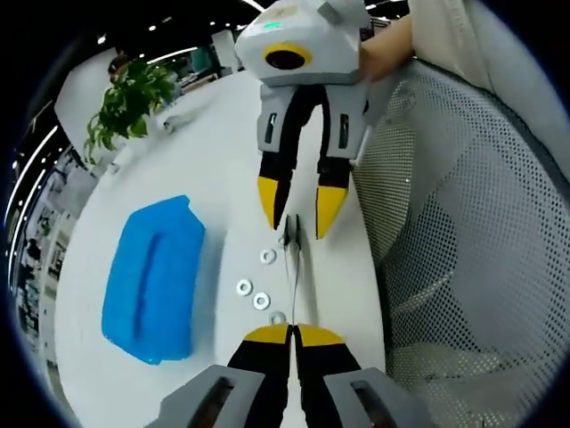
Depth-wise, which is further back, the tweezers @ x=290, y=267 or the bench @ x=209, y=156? bench
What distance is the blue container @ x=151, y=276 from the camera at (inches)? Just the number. 7.3
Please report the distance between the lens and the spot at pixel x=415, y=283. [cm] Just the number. 14.9
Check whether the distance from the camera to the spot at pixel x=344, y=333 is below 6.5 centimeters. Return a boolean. false
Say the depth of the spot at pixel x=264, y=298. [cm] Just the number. 15.7
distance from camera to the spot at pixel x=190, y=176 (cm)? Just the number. 28.4
